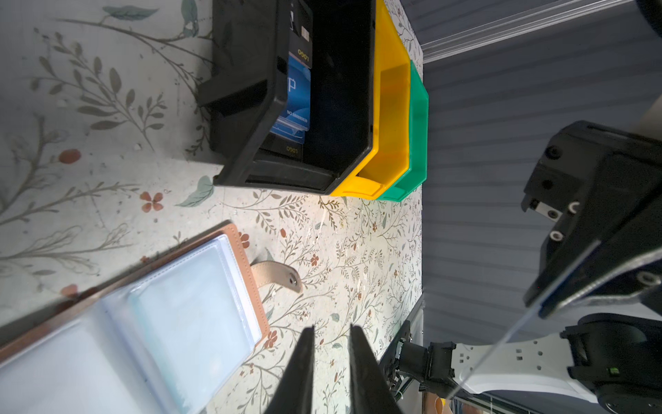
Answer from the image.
| closer: point x=324, y=356 or point x=221, y=318 | Point x=221, y=318 |
| point x=274, y=272 → point x=214, y=59 length | 0.160 m |
| spatial distance point x=221, y=318 to point x=324, y=356 | 0.179 m |
| point x=214, y=59 depth estimate | 0.167 m |
| point x=274, y=272 camera distance | 0.199 m |
| point x=329, y=303 depth value | 0.300 m |
| measured depth of point x=370, y=296 | 0.410 m |
